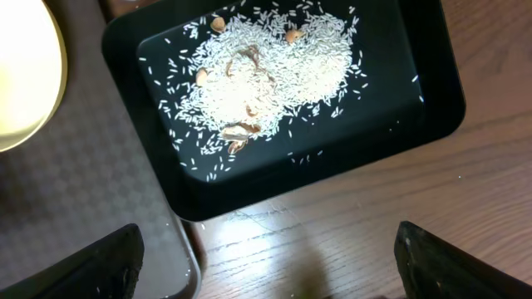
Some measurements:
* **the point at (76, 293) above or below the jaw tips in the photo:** Below.
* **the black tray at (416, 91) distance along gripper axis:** 189 millimetres.
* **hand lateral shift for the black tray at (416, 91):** Right by 147 millimetres.
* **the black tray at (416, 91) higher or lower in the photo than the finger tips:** Higher.
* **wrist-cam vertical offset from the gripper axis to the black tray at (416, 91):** Up by 13 millimetres.
